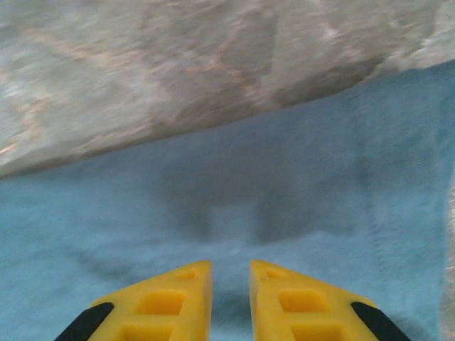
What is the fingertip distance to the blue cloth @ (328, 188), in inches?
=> 1.8 inches
